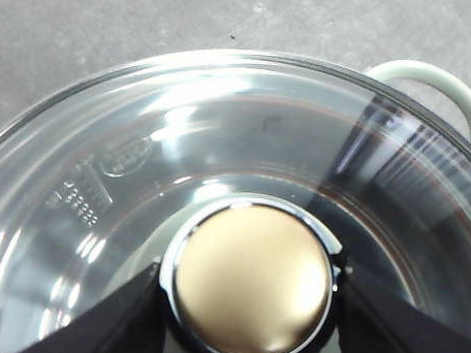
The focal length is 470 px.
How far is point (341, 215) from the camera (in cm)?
21.2
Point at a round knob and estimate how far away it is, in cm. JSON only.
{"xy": [253, 269], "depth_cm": 10.6}
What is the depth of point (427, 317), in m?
0.094
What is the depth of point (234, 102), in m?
0.194
